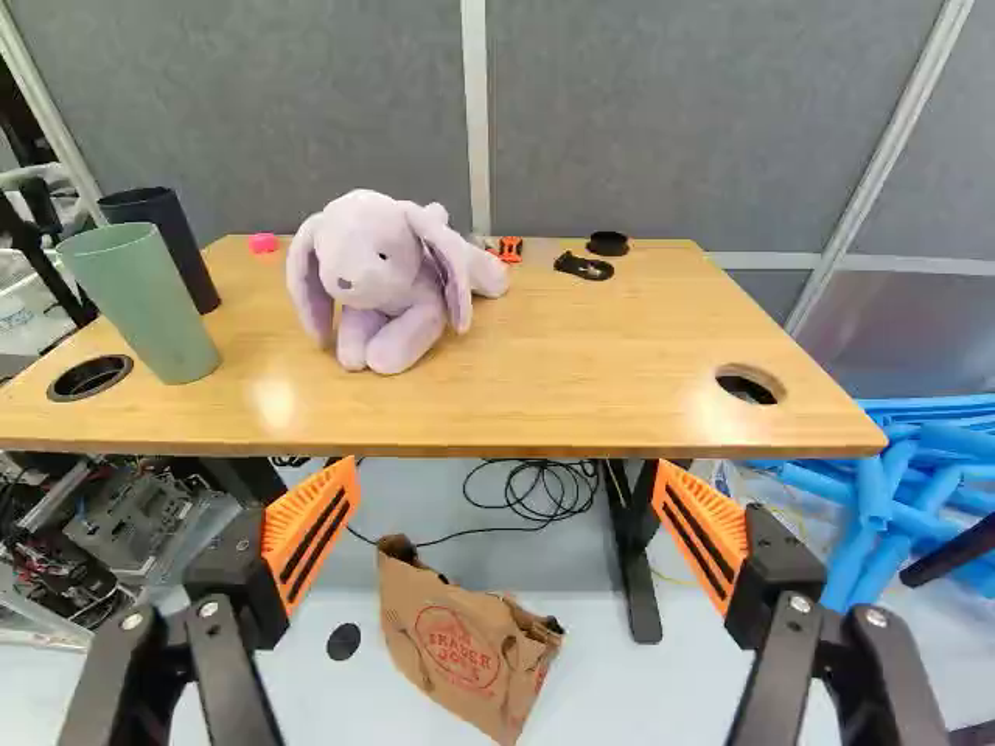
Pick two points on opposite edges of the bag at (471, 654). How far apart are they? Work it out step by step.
True span ≈ 33.0 cm
Edge pixels: (379, 609), (540, 688)
Span in the image = √((540 - 379)² + (688 - 609)²) = 179 px
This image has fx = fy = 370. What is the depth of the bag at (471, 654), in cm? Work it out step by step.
Depth = focal length · true span / span in the image = 370 · 33.0 / 179 = 68.2 cm
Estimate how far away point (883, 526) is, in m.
0.820
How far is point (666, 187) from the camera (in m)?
0.803
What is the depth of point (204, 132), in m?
0.757
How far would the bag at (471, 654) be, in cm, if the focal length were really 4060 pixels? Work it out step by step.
Depth = focal length · true span / span in the image = 4060 · 33.0 / 179 = 748.5 cm
